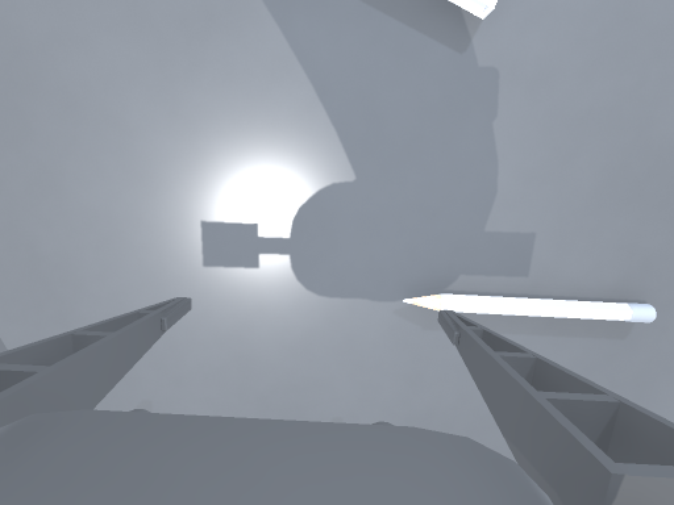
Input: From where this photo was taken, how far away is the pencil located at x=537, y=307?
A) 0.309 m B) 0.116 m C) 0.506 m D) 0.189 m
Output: D) 0.189 m
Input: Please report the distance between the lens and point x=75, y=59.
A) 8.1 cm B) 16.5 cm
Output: B) 16.5 cm
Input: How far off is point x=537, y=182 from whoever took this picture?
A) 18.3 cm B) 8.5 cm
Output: A) 18.3 cm
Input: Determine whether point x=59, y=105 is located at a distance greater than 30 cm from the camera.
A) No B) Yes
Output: A) No
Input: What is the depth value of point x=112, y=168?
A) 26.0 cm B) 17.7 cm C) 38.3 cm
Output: B) 17.7 cm
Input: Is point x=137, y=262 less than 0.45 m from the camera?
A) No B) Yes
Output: B) Yes
